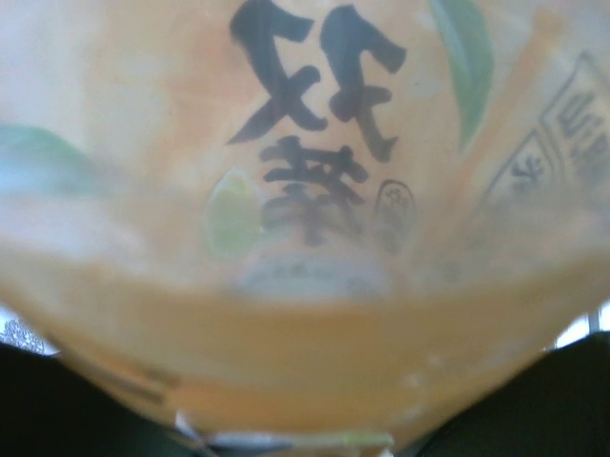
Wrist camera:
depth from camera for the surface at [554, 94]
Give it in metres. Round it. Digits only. 0.39
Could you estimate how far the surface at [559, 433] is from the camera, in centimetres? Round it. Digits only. 7
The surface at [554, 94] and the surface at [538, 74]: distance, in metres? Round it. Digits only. 0.03
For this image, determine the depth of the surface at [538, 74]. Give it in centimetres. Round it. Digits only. 39
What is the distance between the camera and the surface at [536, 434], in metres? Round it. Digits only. 0.07
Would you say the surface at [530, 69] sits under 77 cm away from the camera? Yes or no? Yes.
